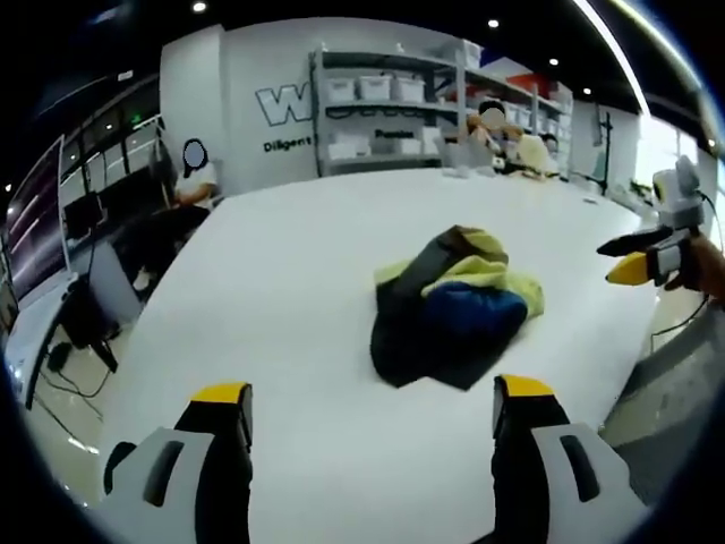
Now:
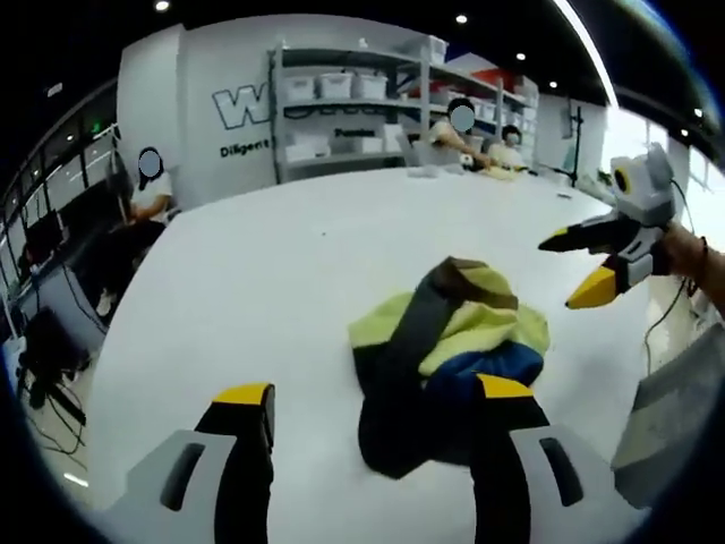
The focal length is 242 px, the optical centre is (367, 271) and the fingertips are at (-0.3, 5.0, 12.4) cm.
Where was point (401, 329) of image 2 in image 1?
[410, 268]
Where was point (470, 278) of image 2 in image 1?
[471, 240]
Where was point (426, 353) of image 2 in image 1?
[428, 282]
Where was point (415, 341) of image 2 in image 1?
[420, 275]
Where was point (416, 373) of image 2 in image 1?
[419, 295]
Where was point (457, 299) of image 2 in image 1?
[458, 254]
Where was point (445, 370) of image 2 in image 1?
[440, 288]
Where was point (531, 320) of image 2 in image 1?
[525, 282]
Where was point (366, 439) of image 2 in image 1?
[378, 347]
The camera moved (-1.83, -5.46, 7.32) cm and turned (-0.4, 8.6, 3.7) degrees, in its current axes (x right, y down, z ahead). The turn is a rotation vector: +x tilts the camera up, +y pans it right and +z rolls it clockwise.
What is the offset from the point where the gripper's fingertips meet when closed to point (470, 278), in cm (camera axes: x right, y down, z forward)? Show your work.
Match in image 1: (471, 240)
Lens distortion: too large to triangulate
Depth ~ 22.6 cm
Right of the camera ~ 10.3 cm
Down from the camera ~ 0.7 cm
Offset = (right, down, depth) - fingertips = (10.3, 0.7, 22.6) - (-0.3, 5.0, 12.4) = (10.6, -4.3, 10.2) cm
Would closing now pinch that exact spot? no
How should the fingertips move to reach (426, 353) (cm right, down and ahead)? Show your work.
Match in image 1: (428, 282)
Lens distortion: small
Without the rotation = (428, 282) rotated by (0.4, -8.6, -3.7) degrees = (391, 277)
Parallax in y = 277 - 353 = -76 px
Pixels from centre = 277 - 271 = 6 px
Depth = (focal length * move down - pixels from centre * move ahead) / parallax = (242 * (-5.46) - 6 * 7.32) / (-76) = (-1321.32 - 43.92) / (-76) = -1365.24 / (-76) = 18.0 cm
Right of the camera ~ 4.7 cm
Down from the camera ~ 6.5 cm
Offset = (right, down, depth) - fingertips = (4.7, 6.5, 18.0) - (-0.3, 5.0, 12.4) = (5.0, 1.5, 5.6) cm
Would closing now pinch that exact spot? no
